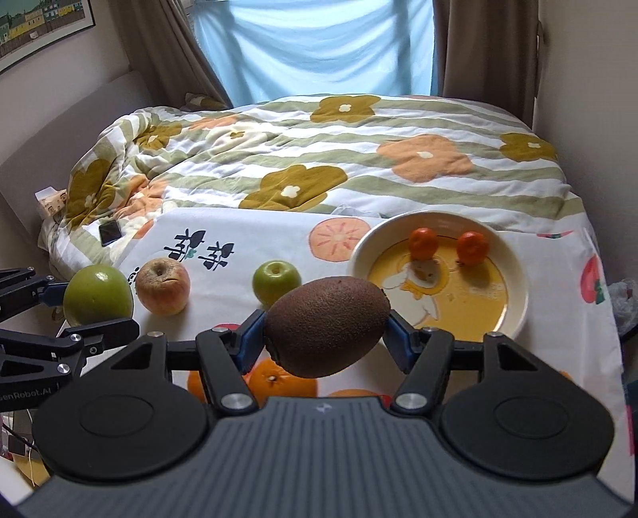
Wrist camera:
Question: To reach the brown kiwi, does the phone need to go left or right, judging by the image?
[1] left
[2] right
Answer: [2] right

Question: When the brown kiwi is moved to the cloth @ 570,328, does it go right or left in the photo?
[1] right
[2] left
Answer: [1] right

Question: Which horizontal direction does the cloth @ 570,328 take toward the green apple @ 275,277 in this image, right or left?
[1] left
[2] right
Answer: [1] left

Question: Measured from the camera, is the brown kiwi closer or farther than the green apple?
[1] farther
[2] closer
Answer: [2] closer

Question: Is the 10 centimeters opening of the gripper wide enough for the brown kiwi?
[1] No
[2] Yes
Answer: [2] Yes

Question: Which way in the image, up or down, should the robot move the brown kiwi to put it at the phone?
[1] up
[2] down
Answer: [1] up

